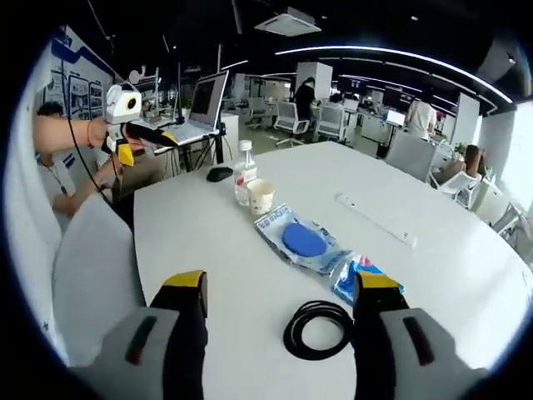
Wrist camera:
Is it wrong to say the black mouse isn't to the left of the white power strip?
yes

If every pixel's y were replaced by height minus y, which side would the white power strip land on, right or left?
right

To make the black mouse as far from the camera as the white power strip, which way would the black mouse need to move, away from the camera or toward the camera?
toward the camera

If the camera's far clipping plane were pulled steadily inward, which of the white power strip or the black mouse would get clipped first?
the black mouse

